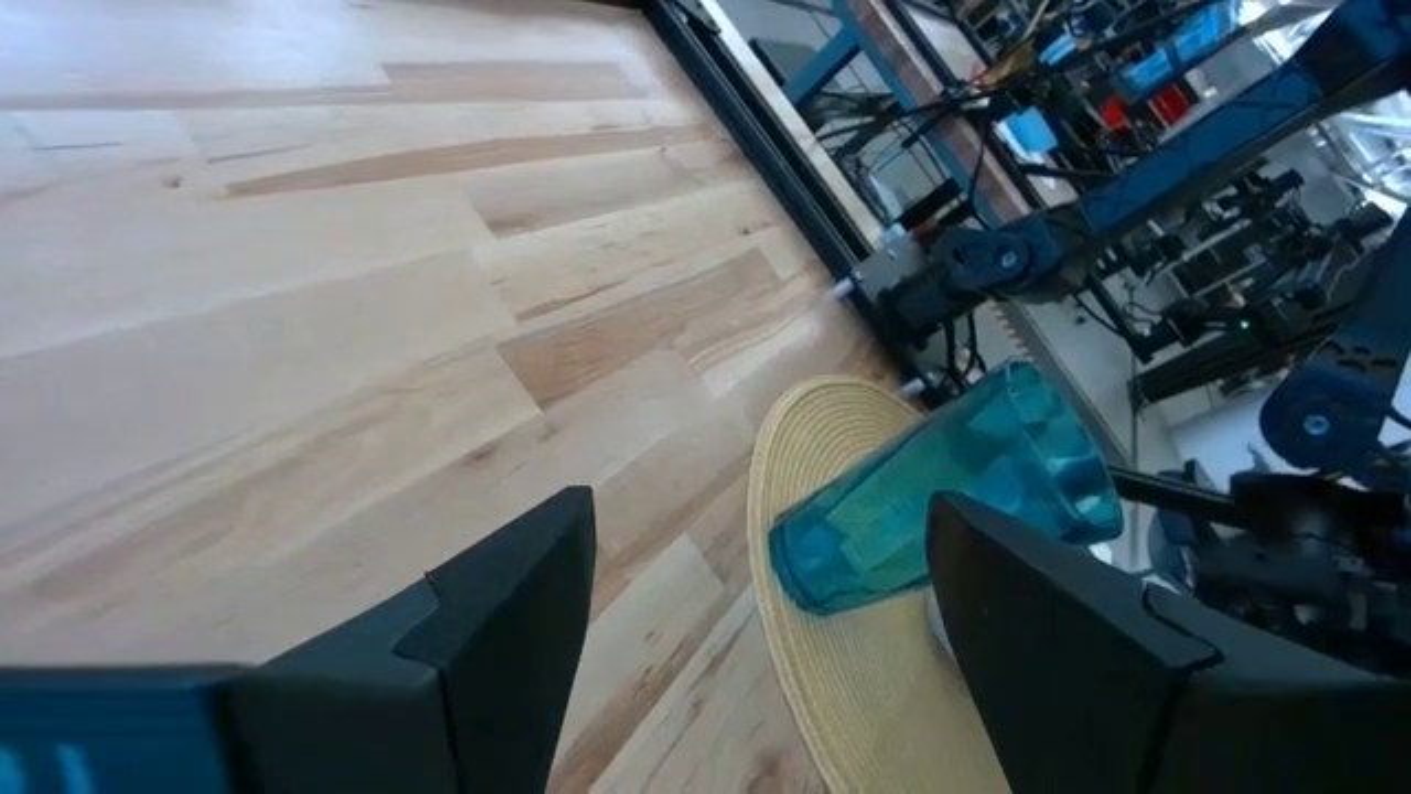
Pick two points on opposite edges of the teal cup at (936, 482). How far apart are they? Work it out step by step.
Physical size ≈ 17.2 cm
Endpoints: (771, 527), (1093, 441)
Apparent size = √((1093 − 771)² + (527 − 441)²) = 333 px
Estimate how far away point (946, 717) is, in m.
0.442
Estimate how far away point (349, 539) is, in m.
0.257
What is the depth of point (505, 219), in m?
0.394
